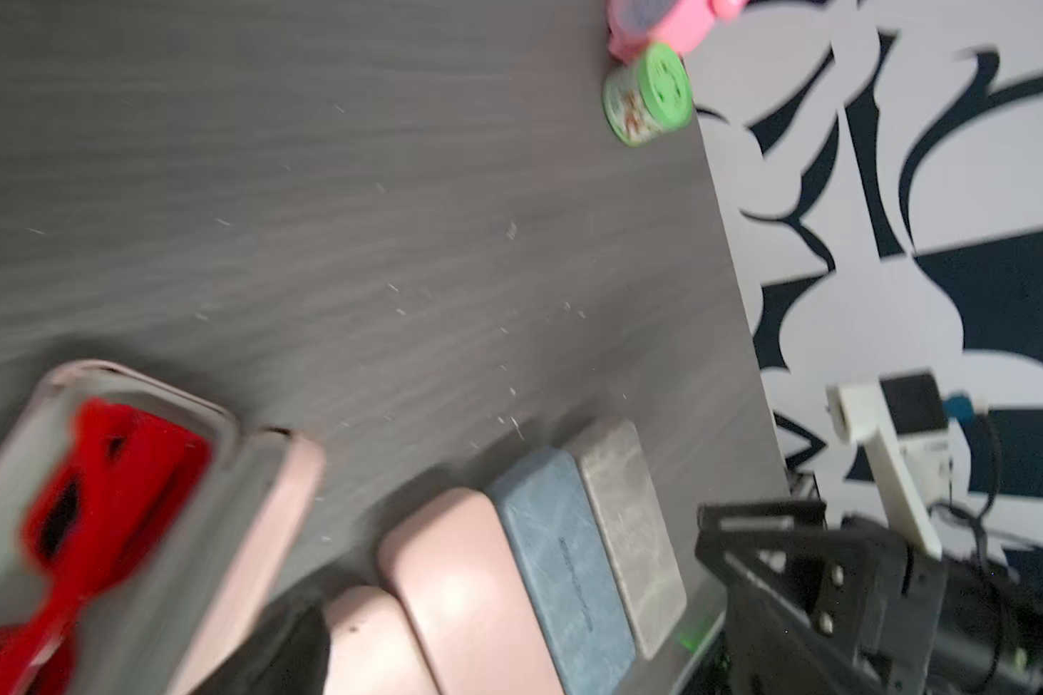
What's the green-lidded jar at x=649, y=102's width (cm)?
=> Close to 8.1 centimetres.
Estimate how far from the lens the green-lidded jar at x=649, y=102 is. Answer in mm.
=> 420 millimetres, roughly.
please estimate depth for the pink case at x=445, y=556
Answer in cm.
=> Estimated at 26.0 centimetres.
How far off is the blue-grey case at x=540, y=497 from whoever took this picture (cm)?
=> Roughly 30.2 centimetres.
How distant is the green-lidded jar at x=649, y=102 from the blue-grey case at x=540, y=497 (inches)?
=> The distance is about 12.9 inches.
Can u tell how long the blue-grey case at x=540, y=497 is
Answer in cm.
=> Maybe 16.6 centimetres.
